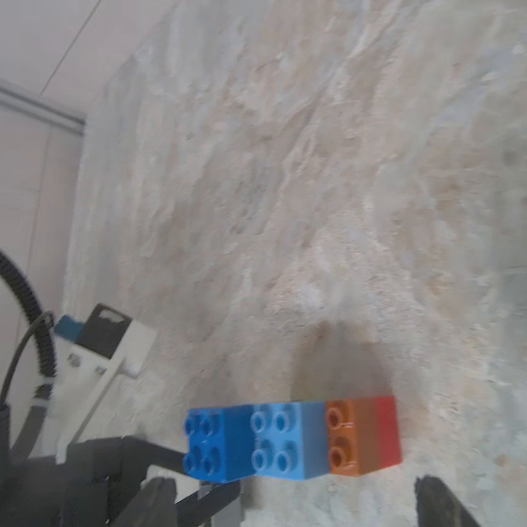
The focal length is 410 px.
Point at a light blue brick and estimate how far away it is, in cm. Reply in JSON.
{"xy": [291, 438], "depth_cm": 19.1}
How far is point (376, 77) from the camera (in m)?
0.267
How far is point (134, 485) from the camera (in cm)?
25.1
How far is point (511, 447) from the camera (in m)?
0.177
